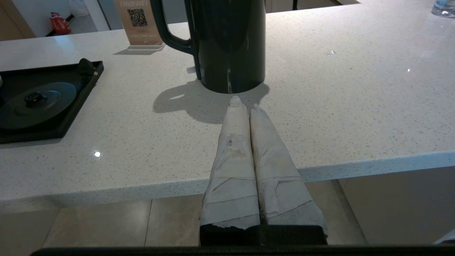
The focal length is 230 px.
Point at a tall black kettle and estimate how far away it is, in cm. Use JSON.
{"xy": [225, 44], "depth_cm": 37.9}
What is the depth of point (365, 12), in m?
0.669
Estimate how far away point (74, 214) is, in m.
1.189
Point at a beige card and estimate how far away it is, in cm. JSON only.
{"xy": [132, 16], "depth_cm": 56.8}
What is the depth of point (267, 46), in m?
0.567
